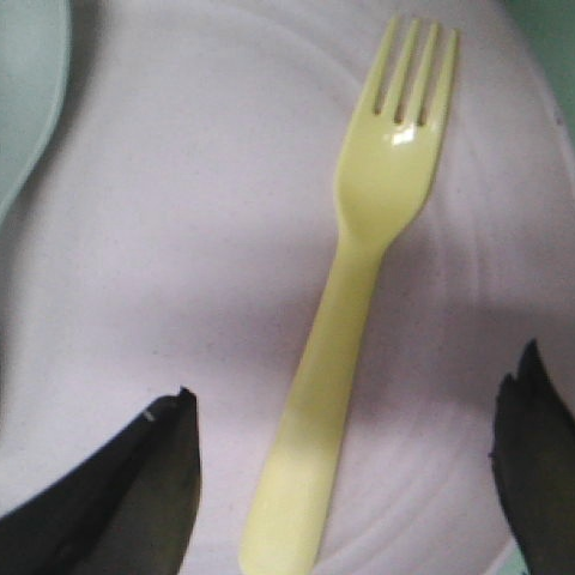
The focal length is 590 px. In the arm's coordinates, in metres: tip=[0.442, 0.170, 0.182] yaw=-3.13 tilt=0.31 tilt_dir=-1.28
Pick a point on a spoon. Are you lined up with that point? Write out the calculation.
Spoon: at (10, 47)
Where the gripper would land: (358, 373)
Error right in the picture ≈ -0.085 m
Error up in the picture ≈ 0.089 m
Picture right, in the arm's axes = (cos(yaw), sin(yaw)) = (cos(-3.13), sin(-3.13)) = (-1.000, -0.012)
Picture up, in the arm's axes = (-sin(yaw), cos(yaw)) = (0.012, -1.000)
Move = error right × picture right + error up × picture up = -0.085 × (-1.000, -0.012) + 0.089 × (0.012, -1.000) = (0.086, -0.088) m
New position = tip + move = (0.442, 0.170) + (0.086, -0.088) = (0.528, 0.082) m
Distance to move = √(0.086² + (-0.088)²) = 0.123 m
Lined up (within 0.02 m)? 0.123 ≥ 0.02, so no
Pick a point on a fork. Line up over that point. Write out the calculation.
Fork: at (389, 155)
Where the gripper would land: (358, 373)
Error right in the picture ≈ 0.010 m
Error up in the picture ≈ 0.061 m
Picture right, in the arm's axes = (cos(yaw), sin(yaw)) = (cos(-3.13), sin(-3.13)) = (-1.000, -0.012)
Picture up, in the arm's axes = (-sin(yaw), cos(yaw)) = (0.012, -1.000)
Move = error right × picture right + error up × picture up = 0.010 × (-1.000, -0.012) + 0.061 × (0.012, -1.000) = (-0.009, -0.061) m
New position = tip + move = (0.442, 0.170) + (-0.009, -0.061) = (0.433, 0.109) m
Distance to move = √((-0.009)² + (-0.061)²) = 0.062 m
Lined up before moving (within 0.02 m)? 0.062 ≥ 0.02, so no
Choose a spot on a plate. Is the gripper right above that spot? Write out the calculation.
Plate: at (174, 254)
Where the gripper would land: (358, 373)
Error right in the picture ≈ -0.053 m
Error up in the picture ≈ 0.036 m
Picture right, in the arm's axes = (cos(yaw), sin(yaw)) = (cos(-3.13), sin(-3.13)) = (-1.000, -0.012)
Picture up, in the arm's axes = (-sin(yaw), cos(yaw)) = (0.012, -1.000)
Move = error right × picture right + error up × picture up = -0.053 × (-1.000, -0.012) + 0.036 × (0.012, -1.000) = (0.053, -0.035) m
New position = tip + move = (0.442, 0.170) + (0.053, -0.035) = (0.495, 0.135) m
Distance to move = √(0.053² + (-0.035)²) = 0.064 m
Lined up (within 0.02 m)? 0.064 ≥ 0.02, so no
